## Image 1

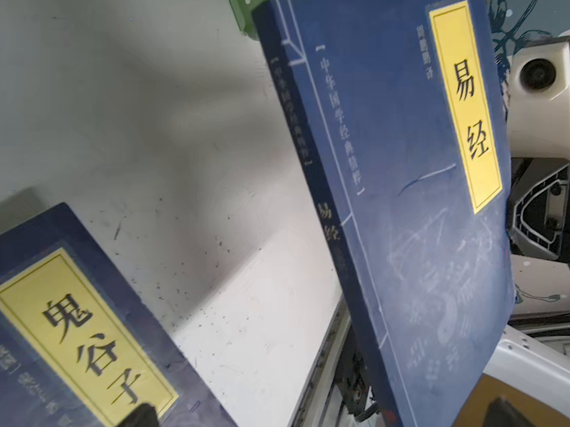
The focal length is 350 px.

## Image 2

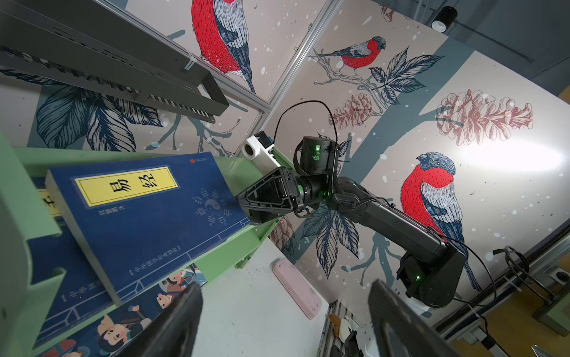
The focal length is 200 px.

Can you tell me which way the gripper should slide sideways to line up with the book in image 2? left
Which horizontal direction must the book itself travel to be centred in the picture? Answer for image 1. left
